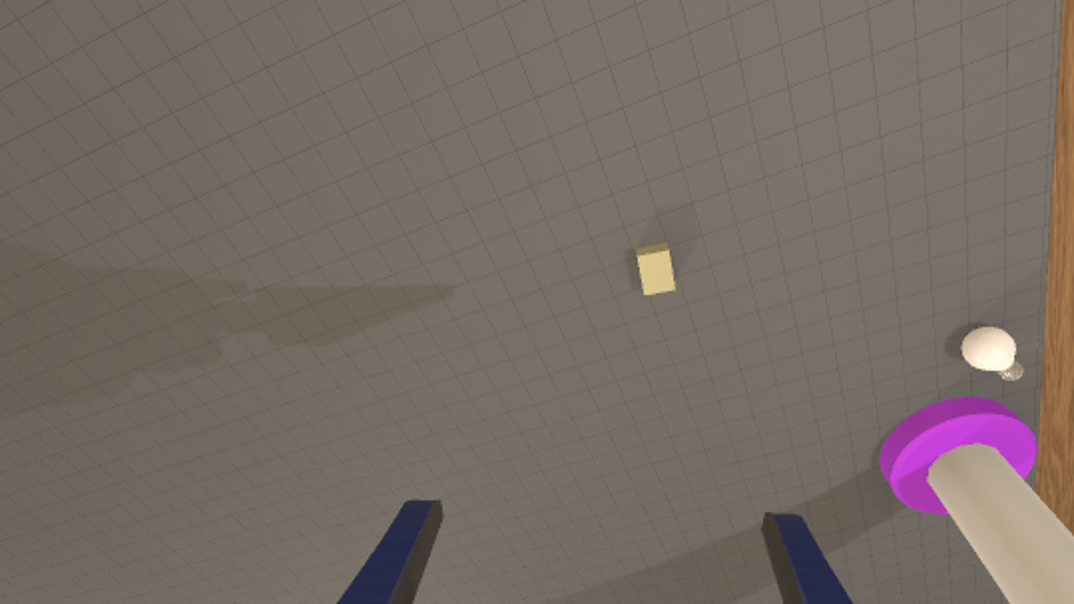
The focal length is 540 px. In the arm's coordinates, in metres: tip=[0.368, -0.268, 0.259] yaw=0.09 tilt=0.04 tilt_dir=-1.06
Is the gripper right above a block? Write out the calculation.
Block: at (656, 268)
Where the gripper would land: (603, 241)
Gap right in the picture ≈ 0.029 m
Gap up in the picture ≈ -0.011 m
Picture right, in the arm's axes = (cos(yaw), sin(yaw)) = (cos(0.09), sin(0.09)) = (0.996, 0.090)
Picture up, in the arm's axes = (-sin(yaw), cos(yaw)) = (-0.090, 0.996)
Move = gap right × picture right + gap up × picture up = 0.029 × (0.996, 0.090) + (-0.011) × (-0.090, 0.996) = (0.030, -0.008) m
Goal = tip + move = (0.368, -0.268) + (0.030, -0.008) = (0.398, -0.276) m
Length of the move = √(0.030² + (-0.008)²) = 0.031 m
Lined up (within 0.02 m)? 0.031 ≥ 0.02, so no
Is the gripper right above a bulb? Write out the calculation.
Bulb: at (993, 351)
Where the gripper would land: (603, 241)
Gap right in the picture ≈ 0.220 m
Gap up in the picture ≈ -0.051 m
Picture right, in the arm's axes = (cos(yaw), sin(yaw)) = (cos(0.09), sin(0.09)) = (0.996, 0.090)
Picture up, in the arm's axes = (-sin(yaw), cos(yaw)) = (-0.090, 0.996)
Move = gap right × picture right + gap up × picture up = 0.220 × (0.996, 0.090) + (-0.051) × (-0.090, 0.996) = (0.224, -0.031) m
Goal = tip + move = (0.368, -0.268) + (0.224, -0.031) = (0.592, -0.299) m
Length of the move = √(0.224² + (-0.031)²) = 0.226 m
Lined up (within 0.02 m)? 0.226 ≥ 0.02, so no
